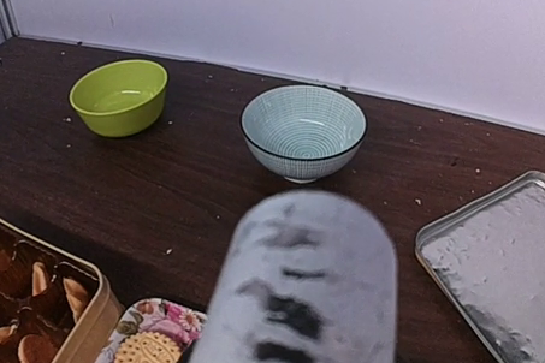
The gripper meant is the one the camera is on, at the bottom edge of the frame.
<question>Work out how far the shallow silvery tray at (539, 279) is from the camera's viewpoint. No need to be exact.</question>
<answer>~11 inches</answer>
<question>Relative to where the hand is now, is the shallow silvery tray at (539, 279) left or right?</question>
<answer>right</answer>
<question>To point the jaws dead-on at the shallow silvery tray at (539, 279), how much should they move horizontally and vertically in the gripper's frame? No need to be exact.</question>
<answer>8 inches right, then 5 inches down</answer>
